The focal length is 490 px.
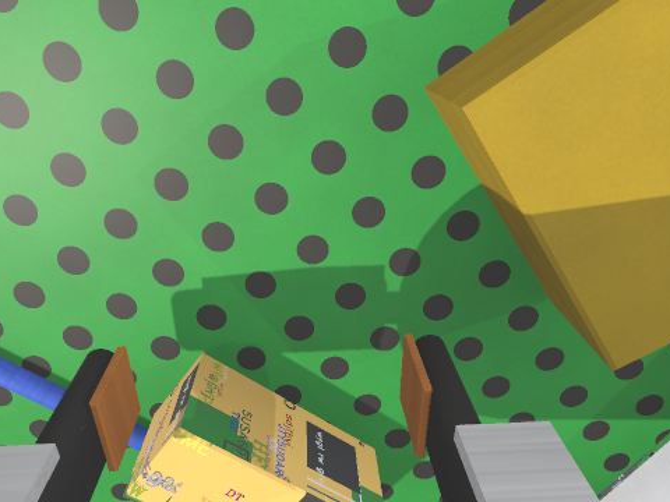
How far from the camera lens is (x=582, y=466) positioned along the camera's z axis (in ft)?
0.615

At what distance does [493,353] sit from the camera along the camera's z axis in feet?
0.534

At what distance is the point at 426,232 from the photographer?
0.143m

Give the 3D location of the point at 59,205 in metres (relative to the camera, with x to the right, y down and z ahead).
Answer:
(-0.078, -0.013, 0.133)

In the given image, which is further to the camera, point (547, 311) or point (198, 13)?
point (547, 311)

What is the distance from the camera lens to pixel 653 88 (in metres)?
0.094

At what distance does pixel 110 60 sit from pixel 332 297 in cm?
8.9

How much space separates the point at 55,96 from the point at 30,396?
95 millimetres

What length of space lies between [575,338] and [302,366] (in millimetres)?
89

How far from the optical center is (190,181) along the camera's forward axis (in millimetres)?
132

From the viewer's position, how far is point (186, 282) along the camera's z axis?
145mm

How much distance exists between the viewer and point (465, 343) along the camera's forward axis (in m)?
0.161

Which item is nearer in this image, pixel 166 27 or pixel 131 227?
pixel 166 27

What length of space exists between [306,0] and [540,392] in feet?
0.472

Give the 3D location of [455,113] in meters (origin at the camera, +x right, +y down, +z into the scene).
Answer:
(0.026, -0.029, 0.105)

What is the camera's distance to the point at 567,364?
166 millimetres
